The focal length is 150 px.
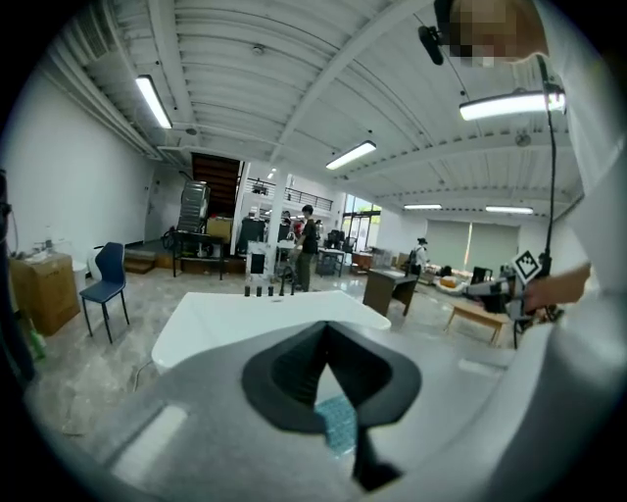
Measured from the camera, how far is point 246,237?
13.048ft

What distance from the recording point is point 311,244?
303.5 cm

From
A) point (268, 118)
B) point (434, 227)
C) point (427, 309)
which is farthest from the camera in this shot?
point (434, 227)

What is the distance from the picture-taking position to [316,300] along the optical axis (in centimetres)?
158.1

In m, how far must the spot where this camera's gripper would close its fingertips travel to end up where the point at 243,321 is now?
1.35

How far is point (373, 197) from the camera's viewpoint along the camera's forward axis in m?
5.75

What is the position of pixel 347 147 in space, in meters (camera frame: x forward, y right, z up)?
(2.891, 0.624, 2.288)

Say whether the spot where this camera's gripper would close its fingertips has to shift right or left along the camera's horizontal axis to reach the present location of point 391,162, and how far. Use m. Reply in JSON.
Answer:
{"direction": "right", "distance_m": 1.642}

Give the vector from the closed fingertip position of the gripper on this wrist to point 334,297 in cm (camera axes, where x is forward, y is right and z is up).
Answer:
(160.9, 17.5, -52.0)

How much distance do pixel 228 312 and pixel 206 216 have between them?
3.88 m

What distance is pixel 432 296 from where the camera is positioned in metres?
4.11

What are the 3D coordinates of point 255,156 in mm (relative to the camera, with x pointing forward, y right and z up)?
(3386, -1713, 2501)

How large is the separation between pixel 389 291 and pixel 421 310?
175.1cm

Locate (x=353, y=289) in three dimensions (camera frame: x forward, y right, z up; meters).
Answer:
(4.028, 0.953, -1.126)

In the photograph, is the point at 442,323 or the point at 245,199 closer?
the point at 442,323

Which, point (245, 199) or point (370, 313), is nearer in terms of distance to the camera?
point (370, 313)

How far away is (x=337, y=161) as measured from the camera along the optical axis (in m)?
2.91

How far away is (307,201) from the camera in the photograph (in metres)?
7.45

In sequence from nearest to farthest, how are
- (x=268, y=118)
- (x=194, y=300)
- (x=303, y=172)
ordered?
(x=194, y=300), (x=268, y=118), (x=303, y=172)

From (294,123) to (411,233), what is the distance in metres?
6.45

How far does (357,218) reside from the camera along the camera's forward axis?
672.5 centimetres

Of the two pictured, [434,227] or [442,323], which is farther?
[434,227]

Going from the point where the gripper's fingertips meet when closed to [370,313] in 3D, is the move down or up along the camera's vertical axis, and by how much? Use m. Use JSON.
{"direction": "down", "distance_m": 0.597}

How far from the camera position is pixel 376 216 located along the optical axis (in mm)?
6324

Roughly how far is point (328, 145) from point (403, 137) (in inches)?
62.37

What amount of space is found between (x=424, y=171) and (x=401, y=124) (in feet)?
5.97

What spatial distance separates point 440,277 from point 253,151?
8326 mm
